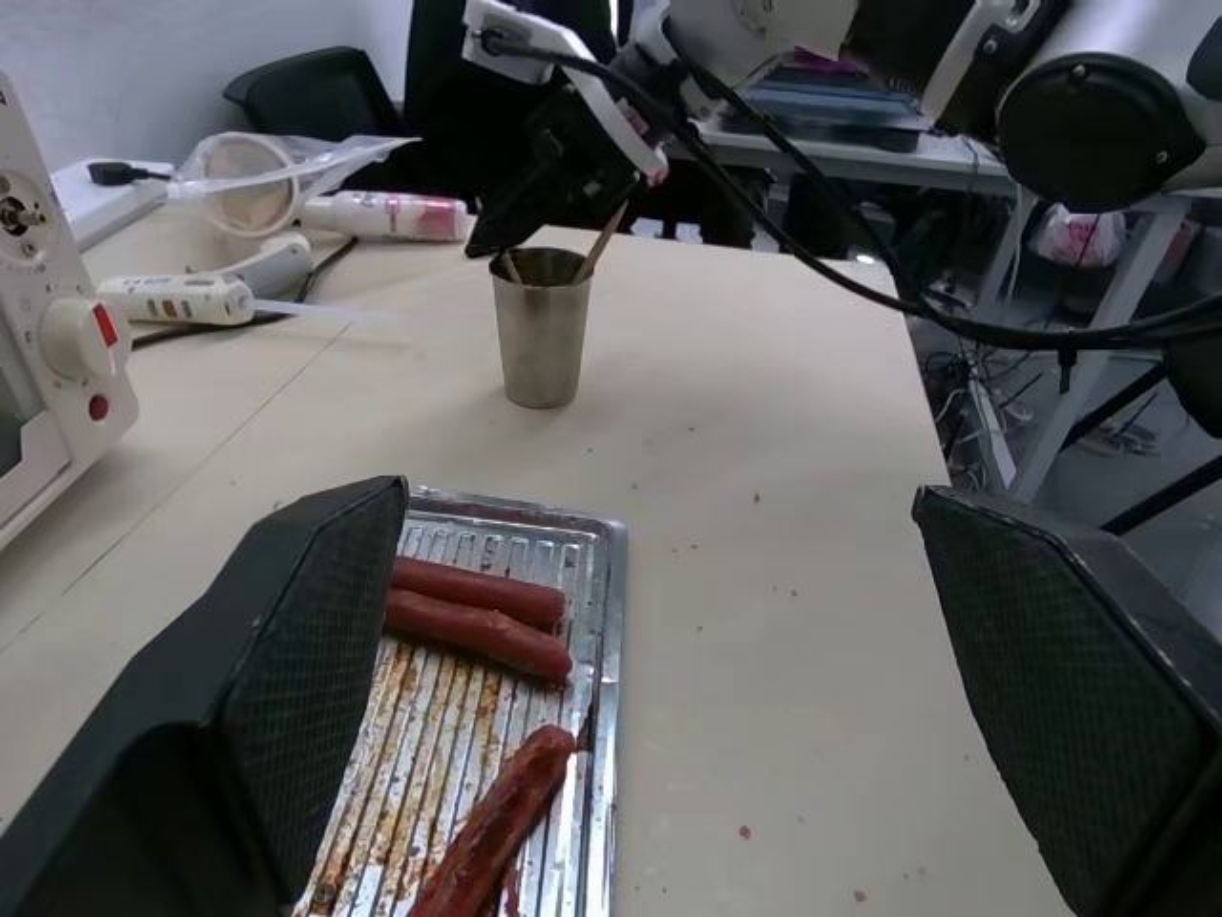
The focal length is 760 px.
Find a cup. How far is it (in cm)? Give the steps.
Position in the image: (539, 335)
Edges: (536, 251), (556, 405)
Apparent size = √((556 - 536)² + (405 - 251)²) = 155 px
True size ≈ 9.3 cm
Depth = focal length · true size / apparent size = 760 · 9.3 / 155 = 45.6 cm
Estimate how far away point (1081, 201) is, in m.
0.298
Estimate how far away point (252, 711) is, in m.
0.061
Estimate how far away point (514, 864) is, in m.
0.233
